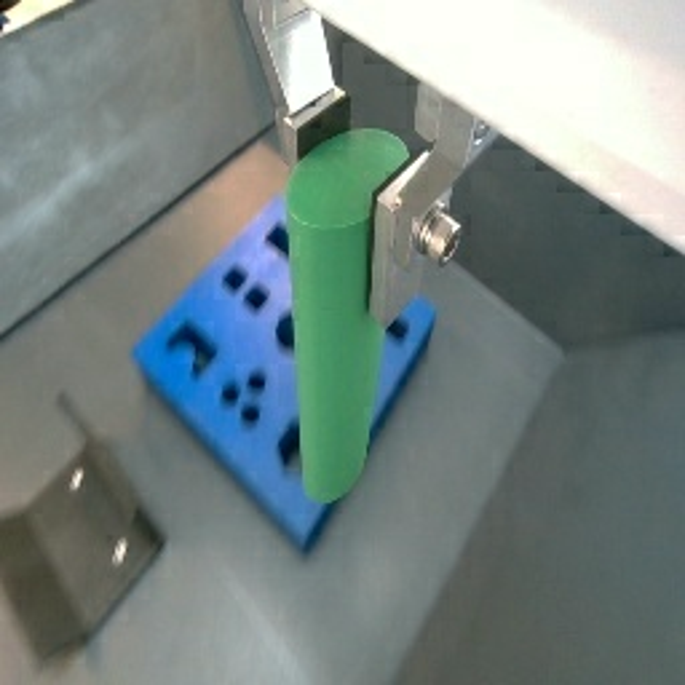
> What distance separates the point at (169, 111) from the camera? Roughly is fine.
Around 23 inches.
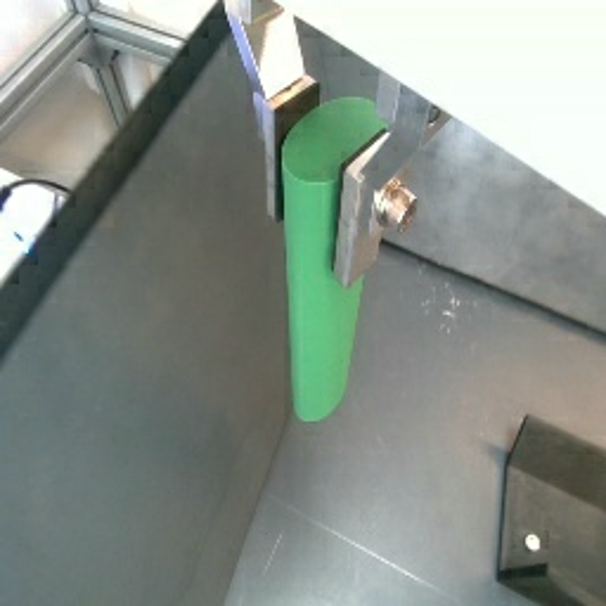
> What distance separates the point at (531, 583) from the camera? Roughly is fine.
Around 11 inches.
